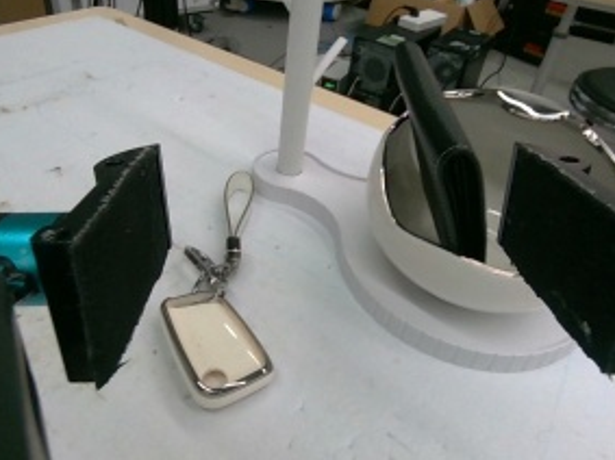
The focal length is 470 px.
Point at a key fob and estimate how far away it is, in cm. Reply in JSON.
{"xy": [222, 359], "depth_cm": 23.5}
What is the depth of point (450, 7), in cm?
230.0
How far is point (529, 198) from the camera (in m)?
0.10
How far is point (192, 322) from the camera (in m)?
0.25
